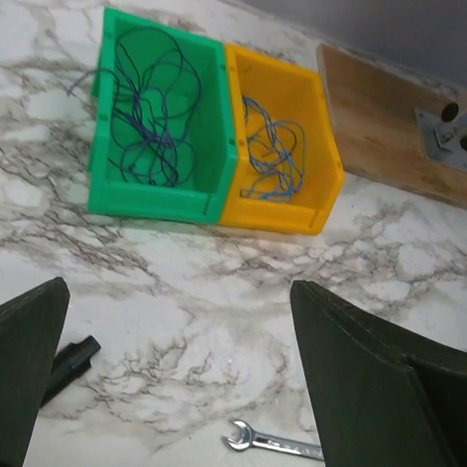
The lateral correction needed for the wrench at (251, 438) is to the right.
The arm's lateral step to align the jaws with the yellow bin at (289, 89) is 11 cm to the right.
The gripper's remaining advance to be level with the yellow bin is 33 cm.
